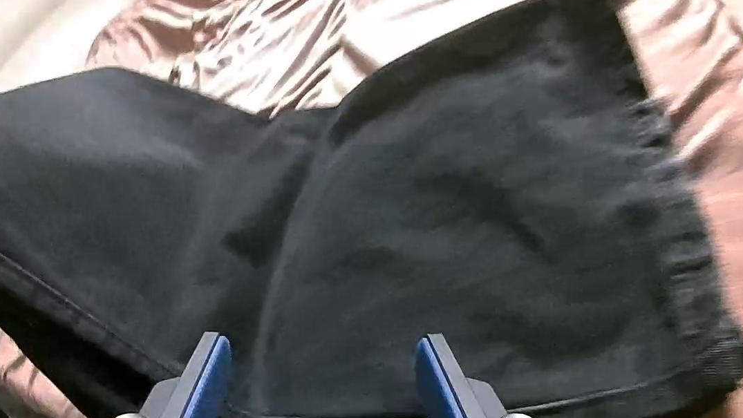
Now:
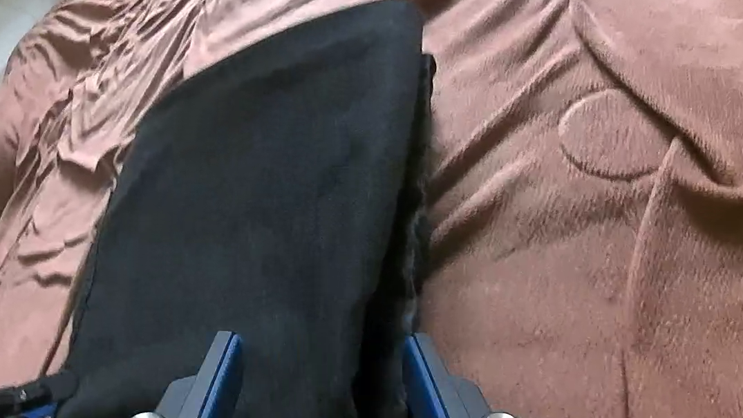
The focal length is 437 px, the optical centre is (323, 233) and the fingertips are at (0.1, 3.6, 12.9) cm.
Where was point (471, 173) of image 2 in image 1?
[691, 119]
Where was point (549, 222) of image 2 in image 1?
out of view
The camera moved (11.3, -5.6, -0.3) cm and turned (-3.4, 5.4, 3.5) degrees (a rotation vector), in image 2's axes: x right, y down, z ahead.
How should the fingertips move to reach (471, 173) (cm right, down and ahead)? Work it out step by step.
In image 1: (691, 119)
Lens distortion: too large to triangulate
Depth by eye ≈ 20.1 cm
Right of the camera ≈ 7.1 cm
Down from the camera ≈ -2.9 cm
From the fingertips = (right, down, depth) - fingertips = (7.1, -2.9, 20.1) - (0.1, 3.6, 12.9) = (7.0, -6.5, 7.2) cm
Would closing now pinch that exact spot? no
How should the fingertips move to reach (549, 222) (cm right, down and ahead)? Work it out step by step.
In image 1: out of view, so can't triangulate
Depth by eye ≈ 17.0 cm
Right of the camera ≈ 9.7 cm
Down from the camera ≈ -0.4 cm
From the fingertips = (right, down, depth) - fingertips = (9.7, -0.4, 17.0) - (0.1, 3.6, 12.9) = (9.6, -4.0, 4.1) cm
Would closing now pinch that exact spot? no
